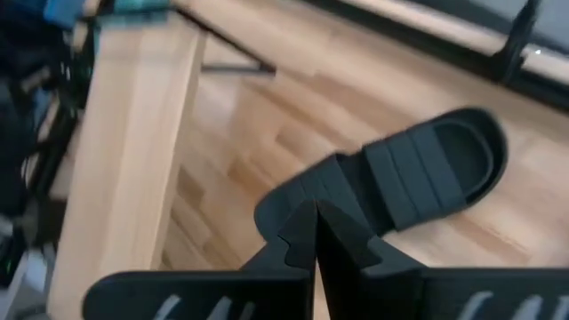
**Question:** What's the depth to point (416, 182)? A rough figure will do.
**Answer:** 267 mm

**Question:** What's the depth to point (554, 52)? A rough figure will do.
**Answer:** 265 mm

**Question:** What's the depth to point (394, 221)? A rough figure will do.
**Answer:** 271 mm

**Question:** What's the depth to point (338, 22)? A rough figure will do.
**Answer:** 381 mm

**Question:** What's the depth to point (24, 291)? A rough figure will do.
**Answer:** 780 mm

